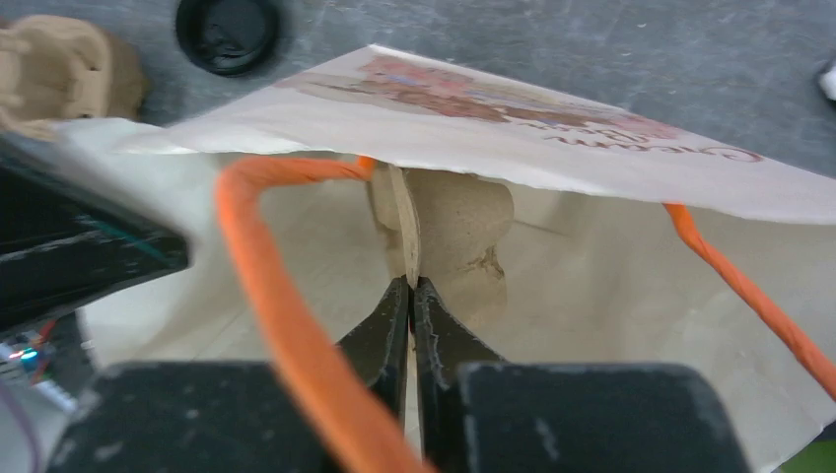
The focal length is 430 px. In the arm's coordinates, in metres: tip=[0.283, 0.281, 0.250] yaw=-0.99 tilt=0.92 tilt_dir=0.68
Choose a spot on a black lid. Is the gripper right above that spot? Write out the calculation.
Black lid: at (228, 29)
Going straight down, the gripper lands at: (448, 262)
Gap right in the picture ~ -0.205 m
Gap up in the picture ~ 0.217 m
Picture right, in the arm's axes = (cos(yaw), sin(yaw)) = (cos(-0.99), sin(-0.99)) = (0.549, -0.836)
Picture up, in the arm's axes = (-sin(yaw), cos(yaw)) = (0.836, 0.549)
Move = gap right * picture right + gap up * picture up = -0.205 * (0.549, -0.836) + 0.217 * (0.836, 0.549) = (0.069, 0.291) m
Goal = tip + move = (0.283, 0.281) + (0.069, 0.291) = (0.352, 0.572) m
Distance to move = sqrt(0.069**2 + 0.291**2) = 0.299 m
Lined up (within 0.02 m)? 0.299 >= 0.02, so no
